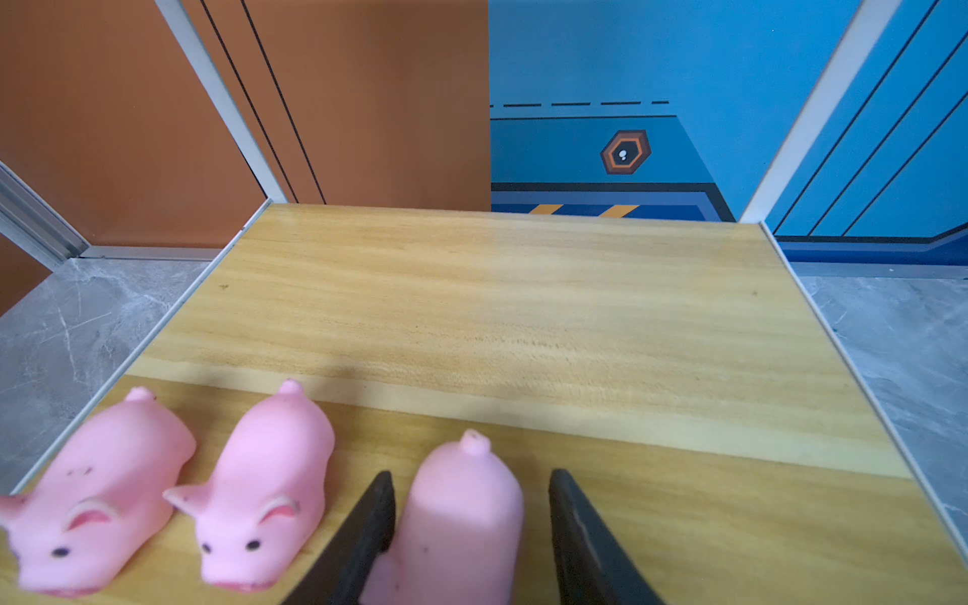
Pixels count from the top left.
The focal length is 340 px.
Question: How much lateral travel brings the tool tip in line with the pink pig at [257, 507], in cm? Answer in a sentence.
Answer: Seen from the wrist camera, the pink pig at [257, 507] is offset from the fingertips by 5.3 centimetres to the left.

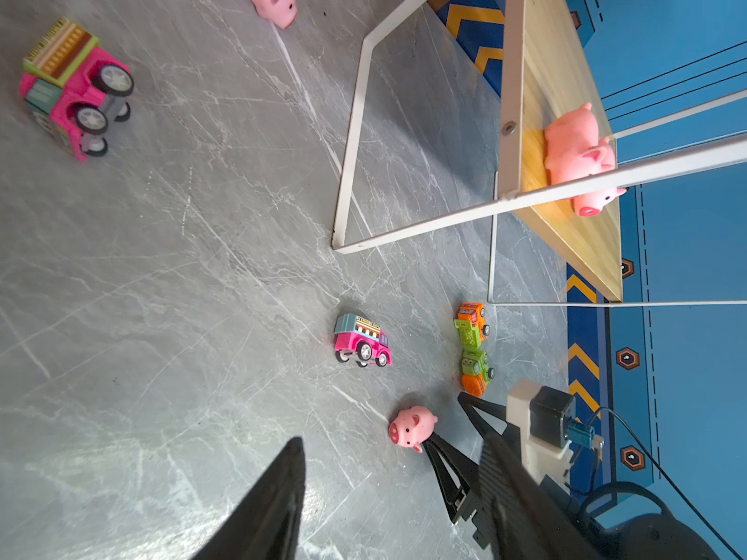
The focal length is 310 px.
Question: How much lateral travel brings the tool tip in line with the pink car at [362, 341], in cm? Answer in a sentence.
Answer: Seen from the wrist camera, the pink car at [362, 341] is offset from the fingertips by 2.5 centimetres to the left.

